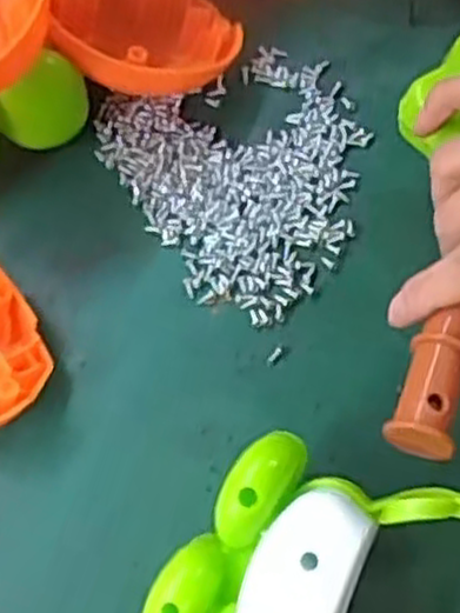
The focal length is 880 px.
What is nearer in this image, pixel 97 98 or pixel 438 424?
pixel 438 424

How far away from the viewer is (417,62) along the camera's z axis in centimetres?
41.5

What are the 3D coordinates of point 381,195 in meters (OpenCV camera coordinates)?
(0.070, -0.051, 0.396)

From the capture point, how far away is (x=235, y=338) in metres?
0.380

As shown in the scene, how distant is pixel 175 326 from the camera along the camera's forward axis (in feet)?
1.267

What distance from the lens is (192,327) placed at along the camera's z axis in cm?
38.4

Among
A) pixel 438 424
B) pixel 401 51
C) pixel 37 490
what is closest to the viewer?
pixel 438 424

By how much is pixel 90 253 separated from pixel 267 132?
3.92 inches

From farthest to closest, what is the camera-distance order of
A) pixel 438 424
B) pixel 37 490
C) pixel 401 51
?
pixel 401 51 > pixel 37 490 > pixel 438 424

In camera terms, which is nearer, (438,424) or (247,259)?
(438,424)

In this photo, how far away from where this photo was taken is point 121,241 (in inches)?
15.89

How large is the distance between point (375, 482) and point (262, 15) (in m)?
0.231

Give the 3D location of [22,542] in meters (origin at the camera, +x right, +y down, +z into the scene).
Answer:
(-0.081, 0.093, 0.371)

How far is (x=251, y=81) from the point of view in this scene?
42.4 centimetres

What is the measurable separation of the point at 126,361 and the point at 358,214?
0.121m

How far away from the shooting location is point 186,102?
42.1 centimetres

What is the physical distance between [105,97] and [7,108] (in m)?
0.050

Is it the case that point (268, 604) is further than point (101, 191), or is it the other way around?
point (101, 191)

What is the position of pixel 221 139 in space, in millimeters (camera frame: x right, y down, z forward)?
(-4, -79, 410)

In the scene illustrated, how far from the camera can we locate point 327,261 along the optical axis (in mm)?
386

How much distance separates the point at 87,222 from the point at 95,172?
2.5cm

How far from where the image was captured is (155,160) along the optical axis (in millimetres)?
408
